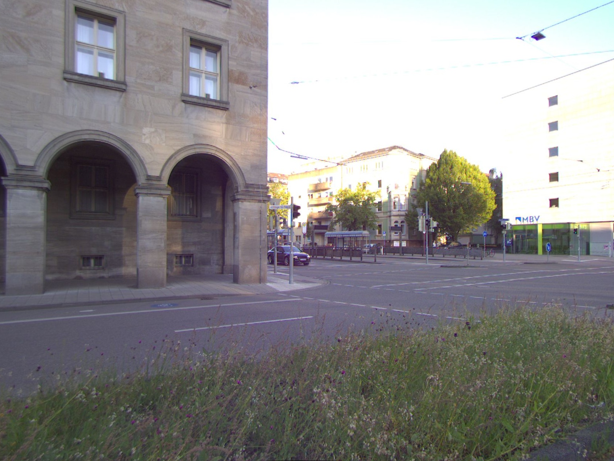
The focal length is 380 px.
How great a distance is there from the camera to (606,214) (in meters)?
45.7

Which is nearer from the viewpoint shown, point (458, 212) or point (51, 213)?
point (51, 213)

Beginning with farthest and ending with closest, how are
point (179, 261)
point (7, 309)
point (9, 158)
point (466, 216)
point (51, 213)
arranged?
1. point (466, 216)
2. point (179, 261)
3. point (51, 213)
4. point (9, 158)
5. point (7, 309)

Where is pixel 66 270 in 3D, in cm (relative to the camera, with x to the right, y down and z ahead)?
(-940, 149, 1472)

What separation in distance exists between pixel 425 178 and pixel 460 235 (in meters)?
22.0

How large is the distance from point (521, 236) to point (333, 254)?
3396 cm

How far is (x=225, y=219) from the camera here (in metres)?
17.9

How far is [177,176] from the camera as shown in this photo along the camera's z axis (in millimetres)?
17209

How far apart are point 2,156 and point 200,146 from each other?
5.86 metres

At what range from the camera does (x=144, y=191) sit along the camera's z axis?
12992 mm

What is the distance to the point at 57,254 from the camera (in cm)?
1459

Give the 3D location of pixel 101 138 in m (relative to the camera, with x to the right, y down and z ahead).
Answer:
(-6.73, -2.90, 12.37)

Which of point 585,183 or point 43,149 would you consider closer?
point 43,149

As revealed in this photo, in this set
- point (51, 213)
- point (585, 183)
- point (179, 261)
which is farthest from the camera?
point (585, 183)

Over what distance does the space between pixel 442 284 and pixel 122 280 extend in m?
12.0

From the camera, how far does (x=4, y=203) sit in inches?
434

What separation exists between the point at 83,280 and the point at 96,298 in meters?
3.79

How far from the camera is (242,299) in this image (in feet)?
36.6

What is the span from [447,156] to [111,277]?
52950 millimetres

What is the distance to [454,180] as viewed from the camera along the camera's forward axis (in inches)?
2214

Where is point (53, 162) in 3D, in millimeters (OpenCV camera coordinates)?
(-9788, -2516, 14555)

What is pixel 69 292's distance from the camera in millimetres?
11392

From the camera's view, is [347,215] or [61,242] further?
[347,215]
